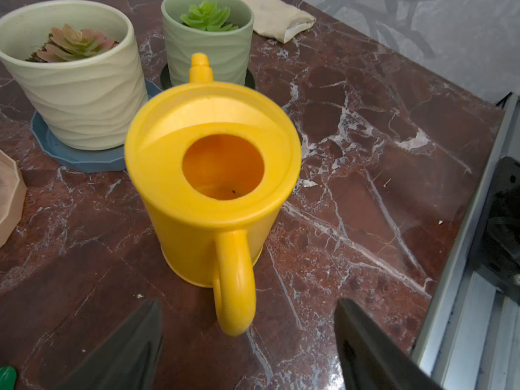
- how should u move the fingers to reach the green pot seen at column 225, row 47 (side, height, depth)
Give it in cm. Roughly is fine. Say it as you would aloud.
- left two centimetres, up nine centimetres, forward twenty-two centimetres
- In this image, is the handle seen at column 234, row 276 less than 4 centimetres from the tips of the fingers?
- yes
